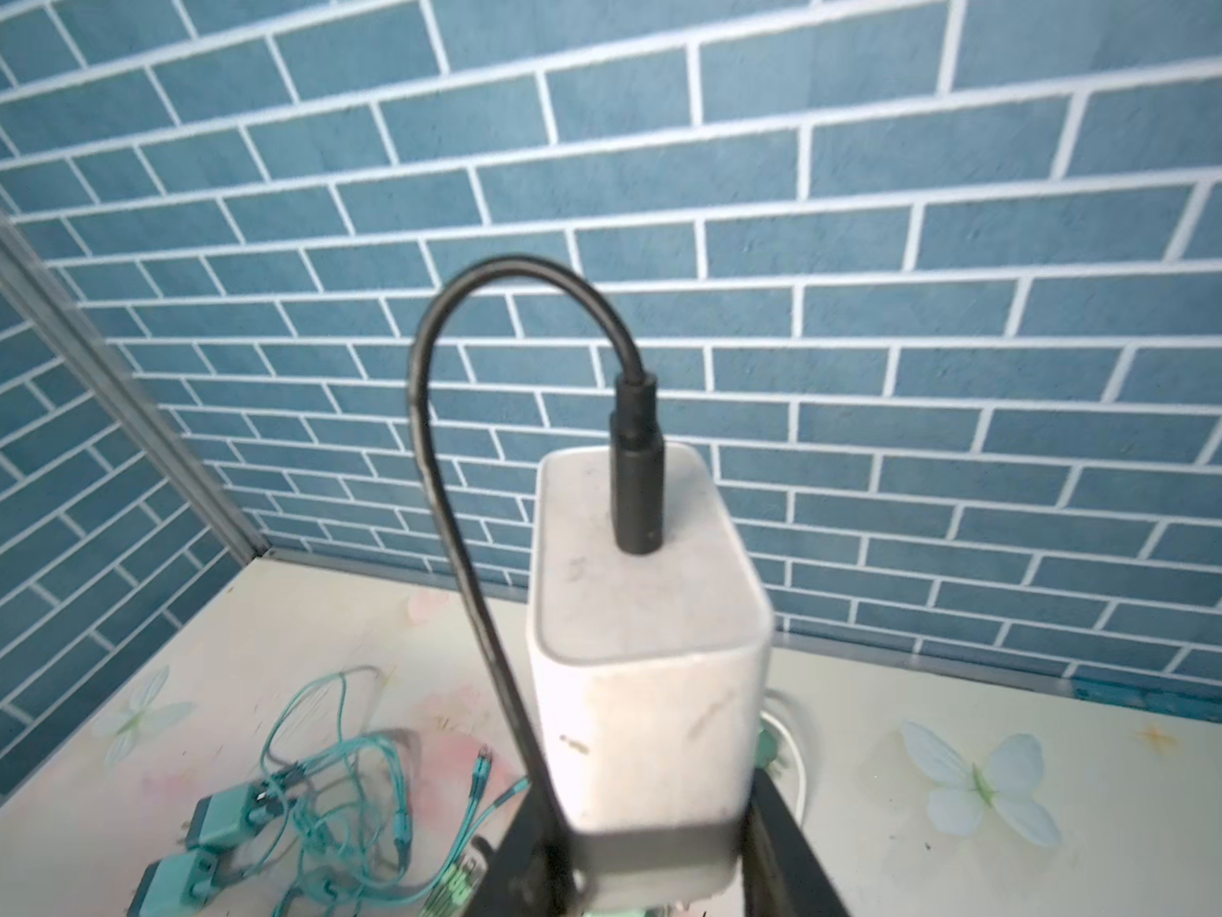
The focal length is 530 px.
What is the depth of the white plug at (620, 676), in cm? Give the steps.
Physical span ≈ 2.8 cm
Endpoints: (535, 687), (767, 658)
Span in pixels = √((767 - 535)² + (687 - 658)²) = 234 px
Depth = focal length × physical span / span in pixels = 530 × 2.8 / 234 = 6.3 cm
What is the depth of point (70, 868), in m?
0.480
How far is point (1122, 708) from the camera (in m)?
0.446
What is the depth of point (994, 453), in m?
0.374
